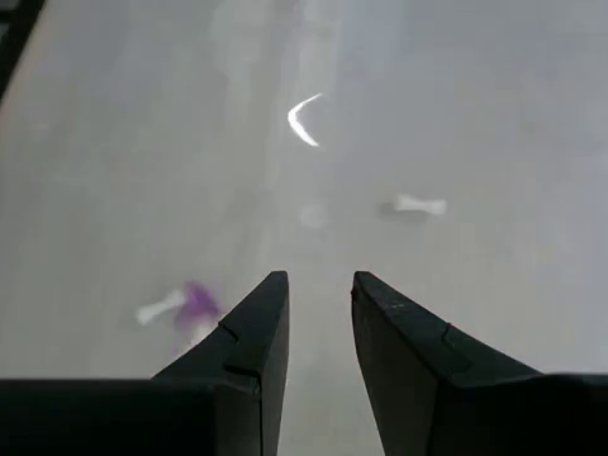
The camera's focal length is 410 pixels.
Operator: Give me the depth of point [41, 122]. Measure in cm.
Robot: Roughly 24.8 cm from the viewpoint.
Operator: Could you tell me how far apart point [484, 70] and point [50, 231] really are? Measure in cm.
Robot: ~27.1 cm
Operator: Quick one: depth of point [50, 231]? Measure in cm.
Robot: Roughly 22.0 cm.
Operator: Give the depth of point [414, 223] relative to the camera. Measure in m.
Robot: About 0.218 m from the camera.
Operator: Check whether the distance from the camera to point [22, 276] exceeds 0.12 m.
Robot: Yes.
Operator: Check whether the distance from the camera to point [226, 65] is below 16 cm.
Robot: No.
